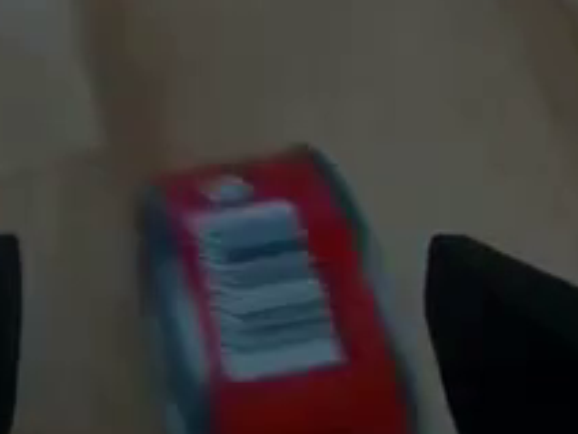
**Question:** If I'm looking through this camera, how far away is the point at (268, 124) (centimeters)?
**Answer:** 23.3 centimeters.

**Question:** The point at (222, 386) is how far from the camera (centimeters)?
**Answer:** 13.4 centimeters.

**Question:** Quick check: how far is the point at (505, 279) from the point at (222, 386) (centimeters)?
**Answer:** 5.4 centimeters.

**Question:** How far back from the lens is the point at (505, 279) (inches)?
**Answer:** 3.7 inches.

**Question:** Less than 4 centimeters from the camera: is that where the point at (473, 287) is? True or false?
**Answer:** False.

